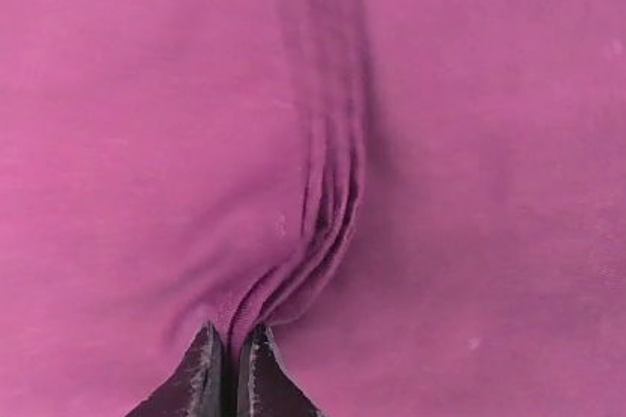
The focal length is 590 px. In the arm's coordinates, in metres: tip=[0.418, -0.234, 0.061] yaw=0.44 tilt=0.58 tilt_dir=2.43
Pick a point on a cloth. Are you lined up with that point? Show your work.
Cloth: pixel (407, 117)
Spot straight below the gripper: (259, 301)
Gap right in the picture ≈ 0.036 m
Gap up in the picture ≈ 0.051 m
Picture right, in the arm's axes = (cos(yaw), sin(yaw)) = (cos(0.44), sin(0.44)) = (0.905, 0.426)
Picture up, in the arm's axes = (-sin(yaw), cos(yaw)) = (-0.426, 0.905)
Move = gap right × picture right + gap up × picture up = 0.036 × (0.905, 0.426) + 0.051 × (-0.426, 0.905) = (0.011, 0.061) m
Goal = tip + move = (0.418, -0.234) + (0.011, 0.061) = (0.429, -0.173) m
Distance to move = √(0.011² + 0.061²) = 0.062 m
Lined up (within 0.02 m)? 0.062 ≥ 0.02, so no
